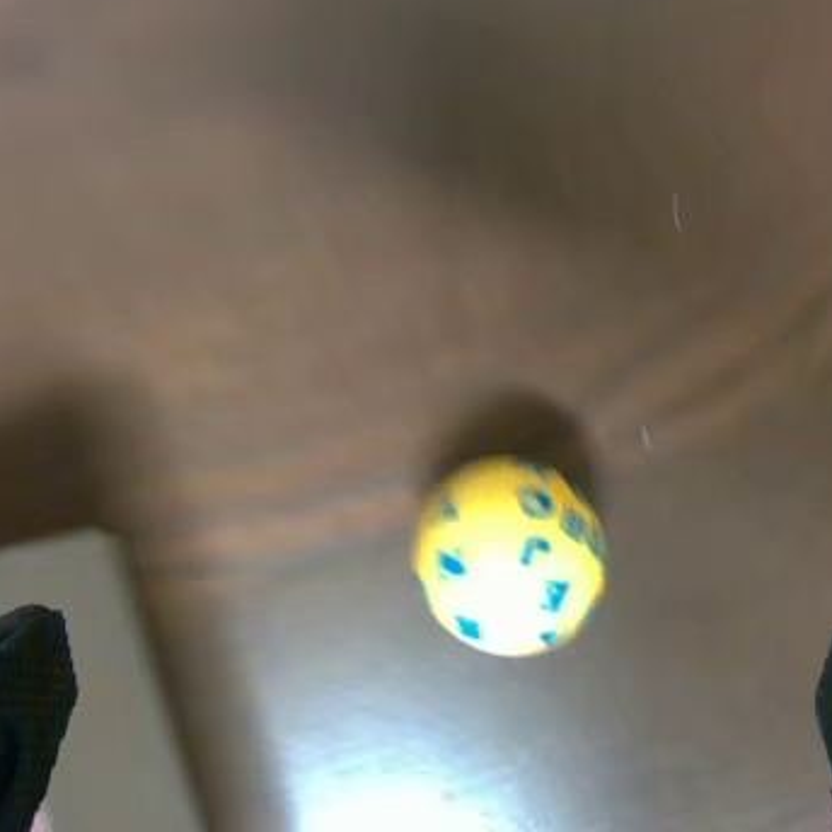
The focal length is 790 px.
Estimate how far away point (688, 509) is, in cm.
30.8
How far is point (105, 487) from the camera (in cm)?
31.9
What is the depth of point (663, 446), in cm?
31.0
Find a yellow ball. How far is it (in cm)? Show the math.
Pixel: (506, 545)
Edges: (509, 458), (509, 654)
Apparent span = 654 - 458 = 196 px
Actual span: about 6.4 cm
Distance = focal length * actual span / apparent span = 790 * 6.4 / 196 = 25.8 cm
